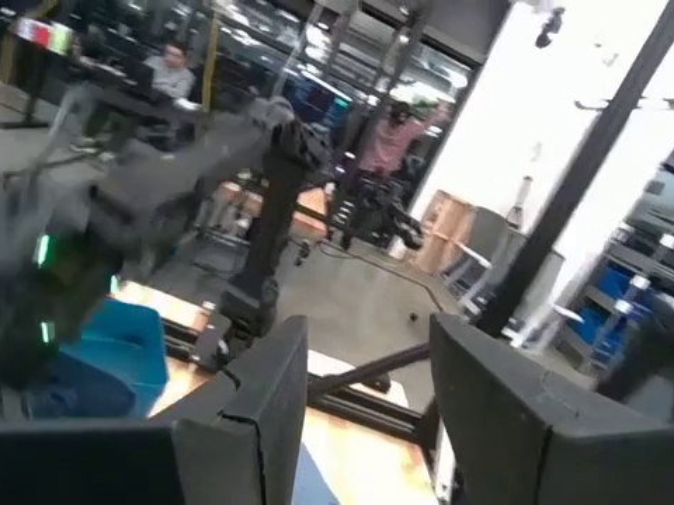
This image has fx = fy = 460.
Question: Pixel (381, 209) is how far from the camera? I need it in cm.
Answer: Around 217.3 cm.

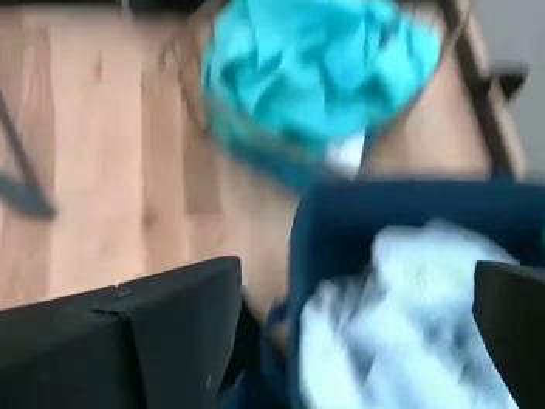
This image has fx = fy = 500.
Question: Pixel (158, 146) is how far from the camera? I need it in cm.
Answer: Around 56.3 cm.

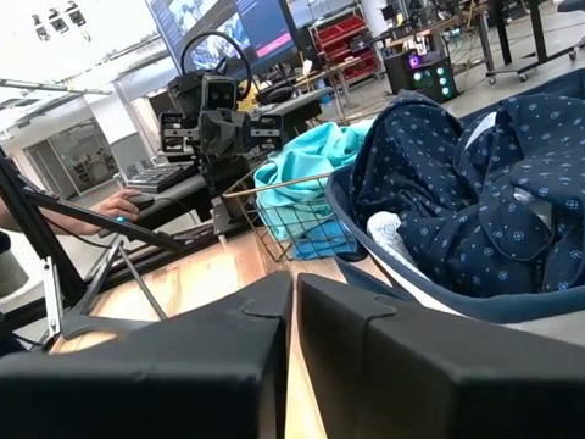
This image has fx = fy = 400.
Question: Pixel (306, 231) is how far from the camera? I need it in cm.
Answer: Around 53.3 cm.

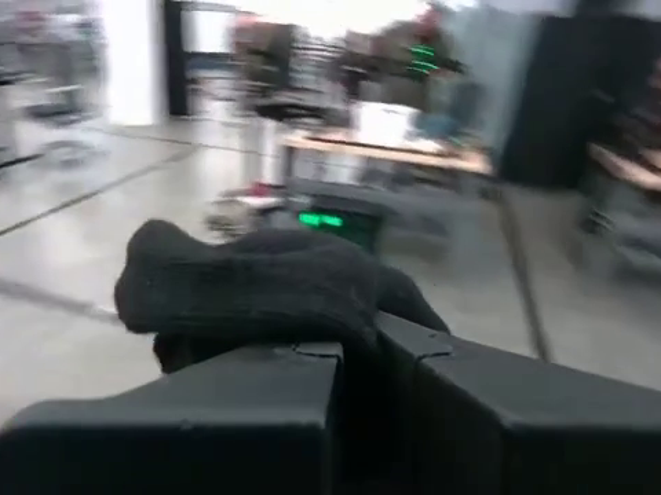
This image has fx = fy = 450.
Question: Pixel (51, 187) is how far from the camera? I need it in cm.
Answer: Around 431.9 cm.

